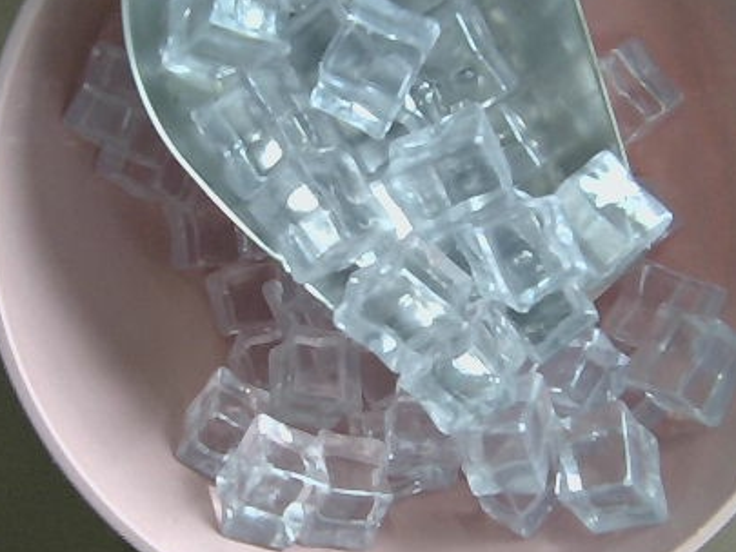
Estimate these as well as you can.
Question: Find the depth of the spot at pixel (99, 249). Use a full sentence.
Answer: In this image, the depth of the spot at pixel (99, 249) is roughly 22.7 centimetres.

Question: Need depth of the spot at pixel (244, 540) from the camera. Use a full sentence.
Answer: Measured from the camera, the spot at pixel (244, 540) is 20.7 centimetres away.

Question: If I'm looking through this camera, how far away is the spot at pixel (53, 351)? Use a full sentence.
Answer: In camera coordinates, the spot at pixel (53, 351) has a depth of 19.2 centimetres.

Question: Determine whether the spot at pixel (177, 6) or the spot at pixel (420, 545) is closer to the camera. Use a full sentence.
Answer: Measured from the camera, the closer of the spot at pixel (177, 6) and the spot at pixel (420, 545) is the spot at pixel (177, 6).

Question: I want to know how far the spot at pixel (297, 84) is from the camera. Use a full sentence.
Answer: Looking through the camera, the spot at pixel (297, 84) is about 19.6 centimetres away.

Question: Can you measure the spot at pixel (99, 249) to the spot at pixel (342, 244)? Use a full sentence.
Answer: The actual distance between the spot at pixel (99, 249) and the spot at pixel (342, 244) is close to 7.4 centimetres.

